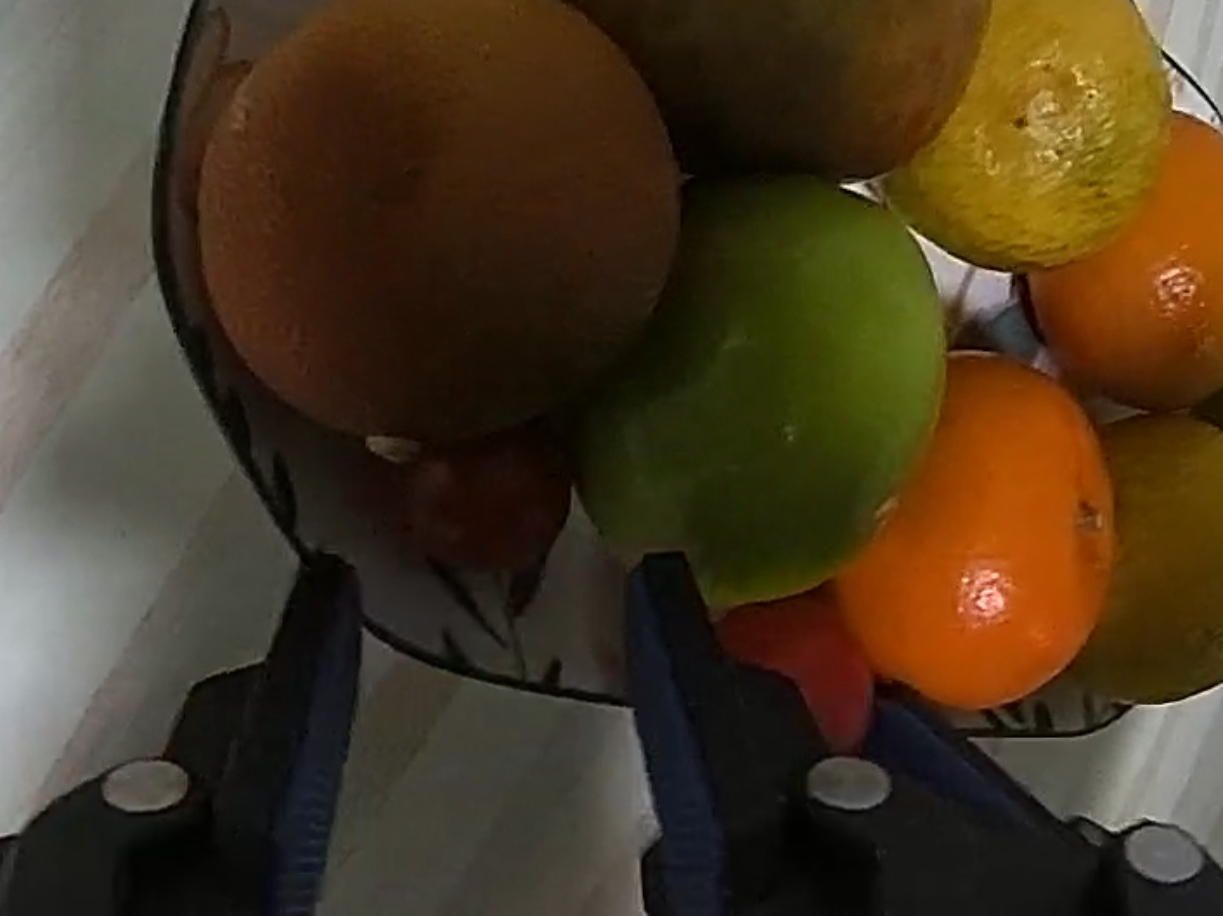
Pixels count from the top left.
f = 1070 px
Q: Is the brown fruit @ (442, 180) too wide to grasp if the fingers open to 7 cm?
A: No.
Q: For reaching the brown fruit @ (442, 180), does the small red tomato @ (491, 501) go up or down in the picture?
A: Up.
